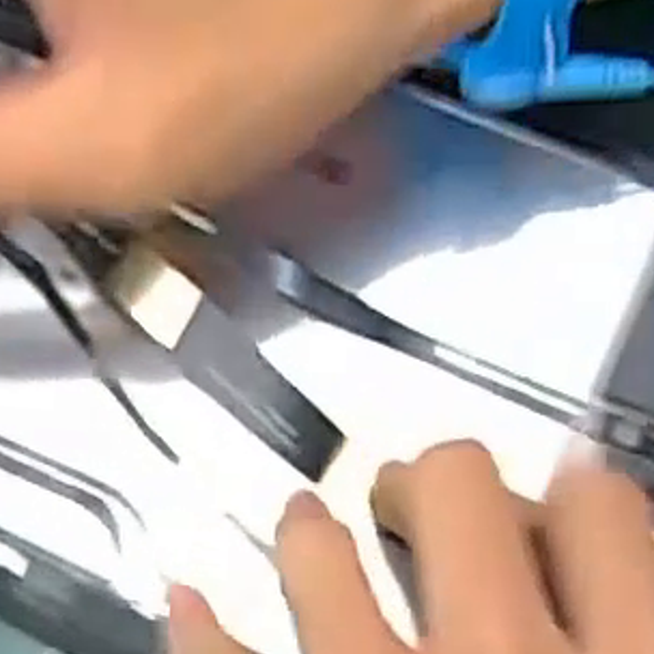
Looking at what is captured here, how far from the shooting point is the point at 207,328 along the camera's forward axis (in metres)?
0.306

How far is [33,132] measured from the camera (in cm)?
24.6

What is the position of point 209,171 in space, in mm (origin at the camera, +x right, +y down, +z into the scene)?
(-21, -28, 256)

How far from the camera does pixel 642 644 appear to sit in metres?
0.236

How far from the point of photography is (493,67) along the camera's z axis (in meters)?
0.291

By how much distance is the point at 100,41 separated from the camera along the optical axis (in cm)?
24.3

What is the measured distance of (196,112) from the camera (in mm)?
251

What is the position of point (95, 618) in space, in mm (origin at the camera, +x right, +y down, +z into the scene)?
(-50, 63, 297)

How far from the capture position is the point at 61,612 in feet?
0.972

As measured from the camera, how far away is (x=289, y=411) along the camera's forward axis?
0.308 metres

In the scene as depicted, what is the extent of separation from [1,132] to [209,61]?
3.8 centimetres

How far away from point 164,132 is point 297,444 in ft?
0.283

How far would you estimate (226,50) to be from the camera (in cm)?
24.9

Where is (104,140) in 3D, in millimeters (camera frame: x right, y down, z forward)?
(-39, -33, 248)
